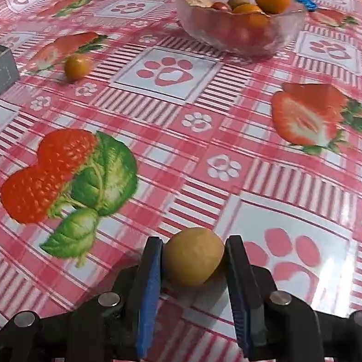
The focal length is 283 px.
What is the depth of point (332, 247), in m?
0.131
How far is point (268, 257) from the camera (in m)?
0.129
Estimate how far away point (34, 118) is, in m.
0.194
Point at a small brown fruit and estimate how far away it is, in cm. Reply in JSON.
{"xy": [194, 256], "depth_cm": 10.7}
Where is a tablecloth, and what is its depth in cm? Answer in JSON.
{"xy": [291, 192], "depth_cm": 15.2}
